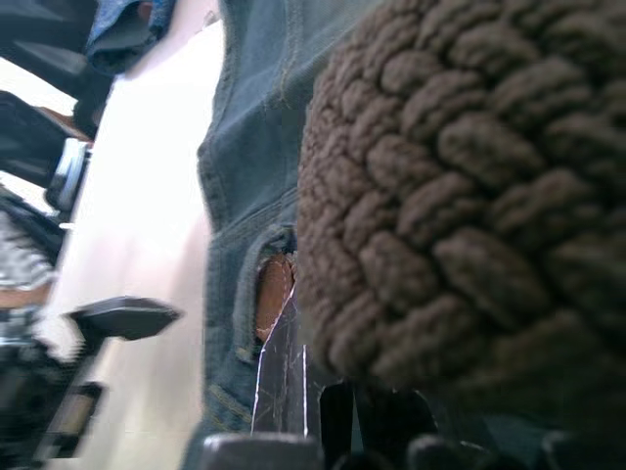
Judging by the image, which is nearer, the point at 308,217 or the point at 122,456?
the point at 308,217

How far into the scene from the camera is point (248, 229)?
0.209m

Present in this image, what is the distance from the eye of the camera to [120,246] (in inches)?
15.95

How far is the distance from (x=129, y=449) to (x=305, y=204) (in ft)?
0.955

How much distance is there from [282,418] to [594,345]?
1.77 inches

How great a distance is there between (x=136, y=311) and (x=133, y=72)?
0.499m

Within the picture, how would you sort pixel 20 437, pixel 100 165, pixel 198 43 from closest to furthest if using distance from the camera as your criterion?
pixel 20 437, pixel 198 43, pixel 100 165

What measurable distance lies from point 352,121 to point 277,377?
4.6 centimetres

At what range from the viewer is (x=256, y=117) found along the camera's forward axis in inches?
8.74

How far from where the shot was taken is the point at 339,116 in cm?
6.4

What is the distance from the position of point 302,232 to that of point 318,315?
17mm

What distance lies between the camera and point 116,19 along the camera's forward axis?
0.496 meters

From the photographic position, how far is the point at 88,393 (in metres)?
0.196

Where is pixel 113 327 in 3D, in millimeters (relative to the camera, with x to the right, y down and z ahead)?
(-104, 50, 200)

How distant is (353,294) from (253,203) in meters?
0.167

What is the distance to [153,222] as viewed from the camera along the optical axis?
347mm

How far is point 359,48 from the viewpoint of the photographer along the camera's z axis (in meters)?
0.063

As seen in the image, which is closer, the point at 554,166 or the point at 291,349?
the point at 554,166

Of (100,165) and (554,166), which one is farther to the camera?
(100,165)

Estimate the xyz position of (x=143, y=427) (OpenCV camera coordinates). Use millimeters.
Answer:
(-118, 136, 265)

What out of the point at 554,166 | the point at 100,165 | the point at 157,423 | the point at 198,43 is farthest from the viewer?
the point at 100,165

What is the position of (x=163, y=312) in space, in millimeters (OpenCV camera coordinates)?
(-73, 40, 189)

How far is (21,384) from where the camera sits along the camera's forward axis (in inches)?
7.06
